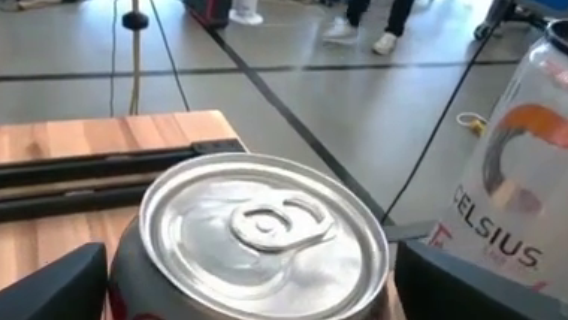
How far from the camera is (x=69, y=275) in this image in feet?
0.265

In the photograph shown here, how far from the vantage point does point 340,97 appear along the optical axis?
2.880 meters

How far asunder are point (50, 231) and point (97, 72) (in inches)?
92.08

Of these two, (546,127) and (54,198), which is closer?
(546,127)

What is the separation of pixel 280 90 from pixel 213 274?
2.747 m

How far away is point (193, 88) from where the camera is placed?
2.626 meters

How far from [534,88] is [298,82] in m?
2.835

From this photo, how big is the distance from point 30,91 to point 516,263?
2.521 metres

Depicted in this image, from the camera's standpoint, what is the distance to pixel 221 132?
2.139 ft

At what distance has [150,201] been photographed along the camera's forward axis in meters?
0.107

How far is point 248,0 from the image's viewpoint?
3.594 metres

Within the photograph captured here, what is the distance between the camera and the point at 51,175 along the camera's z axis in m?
0.489

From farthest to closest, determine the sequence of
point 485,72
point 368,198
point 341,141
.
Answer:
point 485,72 > point 341,141 > point 368,198

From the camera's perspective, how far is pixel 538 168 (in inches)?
5.85

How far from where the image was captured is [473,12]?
497.7 cm

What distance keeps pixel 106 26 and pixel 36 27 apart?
0.447m

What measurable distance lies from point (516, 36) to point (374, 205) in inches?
126.35

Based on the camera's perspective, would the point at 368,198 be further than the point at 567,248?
Yes

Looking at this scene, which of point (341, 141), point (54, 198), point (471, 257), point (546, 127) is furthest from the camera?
point (341, 141)

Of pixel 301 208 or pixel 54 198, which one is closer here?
pixel 301 208

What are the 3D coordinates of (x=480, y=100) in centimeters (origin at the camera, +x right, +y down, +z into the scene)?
(119.2, -36.1, 321.6)

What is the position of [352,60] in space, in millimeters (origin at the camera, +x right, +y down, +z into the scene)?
(442, -668, 3412)

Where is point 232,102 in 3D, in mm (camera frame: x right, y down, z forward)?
(-280, -304, 2579)
